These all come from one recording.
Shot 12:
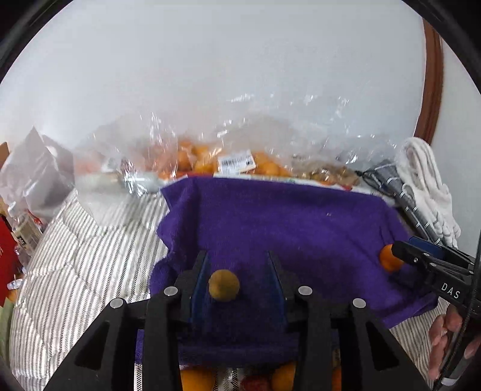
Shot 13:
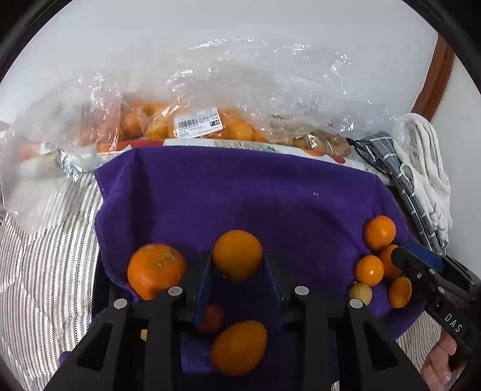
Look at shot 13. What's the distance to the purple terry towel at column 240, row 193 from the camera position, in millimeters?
181 mm.
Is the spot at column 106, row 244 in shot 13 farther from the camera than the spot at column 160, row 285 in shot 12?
No.
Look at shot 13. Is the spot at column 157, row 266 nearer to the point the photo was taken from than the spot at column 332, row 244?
Yes.
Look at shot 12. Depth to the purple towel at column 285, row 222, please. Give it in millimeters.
233 mm.
